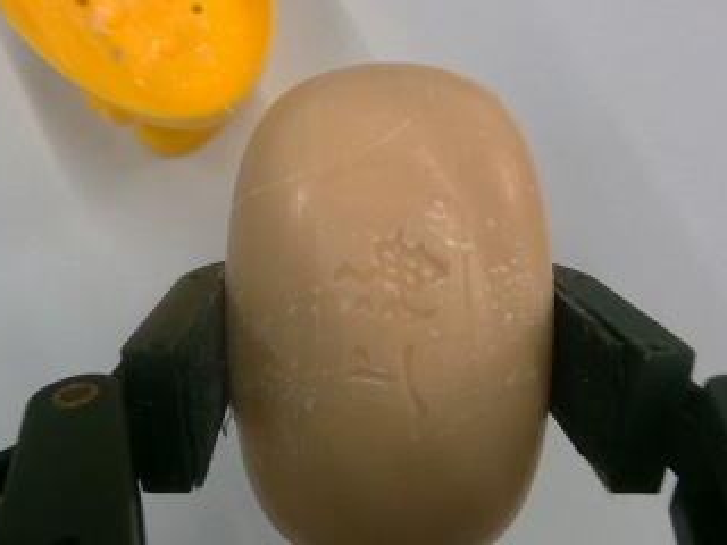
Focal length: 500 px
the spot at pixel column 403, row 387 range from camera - 8 centimeters
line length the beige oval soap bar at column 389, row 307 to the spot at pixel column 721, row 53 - 22 centimeters
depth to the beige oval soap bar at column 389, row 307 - 8 centimeters
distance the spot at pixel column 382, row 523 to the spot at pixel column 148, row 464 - 4 centimeters
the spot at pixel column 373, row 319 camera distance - 8 centimeters
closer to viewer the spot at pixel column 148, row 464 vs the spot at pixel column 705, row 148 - the spot at pixel column 148, row 464
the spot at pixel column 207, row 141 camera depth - 18 centimeters
